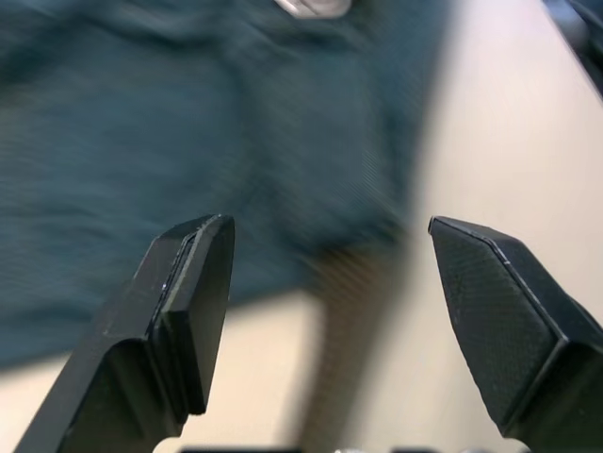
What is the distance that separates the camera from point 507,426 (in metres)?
0.07

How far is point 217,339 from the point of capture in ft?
0.25

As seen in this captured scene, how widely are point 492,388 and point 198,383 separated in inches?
2.22

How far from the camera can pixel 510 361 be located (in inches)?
2.60

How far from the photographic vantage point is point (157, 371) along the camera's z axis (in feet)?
0.19

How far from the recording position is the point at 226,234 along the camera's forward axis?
88 millimetres

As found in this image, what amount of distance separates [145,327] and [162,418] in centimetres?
2.0

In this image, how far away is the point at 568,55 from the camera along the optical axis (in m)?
0.24

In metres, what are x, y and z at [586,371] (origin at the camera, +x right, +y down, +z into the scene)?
(0.044, 0.022, 0.055)

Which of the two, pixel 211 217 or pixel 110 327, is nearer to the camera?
pixel 110 327

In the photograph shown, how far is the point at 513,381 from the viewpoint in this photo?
0.214 ft

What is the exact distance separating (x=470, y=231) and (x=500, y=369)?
1.13 inches

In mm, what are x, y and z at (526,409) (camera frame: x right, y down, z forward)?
(40, 32, 64)

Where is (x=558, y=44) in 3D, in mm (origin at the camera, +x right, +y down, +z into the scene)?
(177, -124, 249)

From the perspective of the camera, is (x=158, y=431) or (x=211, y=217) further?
(x=211, y=217)

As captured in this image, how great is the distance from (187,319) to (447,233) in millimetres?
65

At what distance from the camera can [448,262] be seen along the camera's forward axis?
3.64 inches

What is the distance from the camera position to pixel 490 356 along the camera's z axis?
0.07m

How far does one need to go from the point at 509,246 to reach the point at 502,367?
2.3 centimetres

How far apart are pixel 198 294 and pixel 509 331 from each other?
56 mm
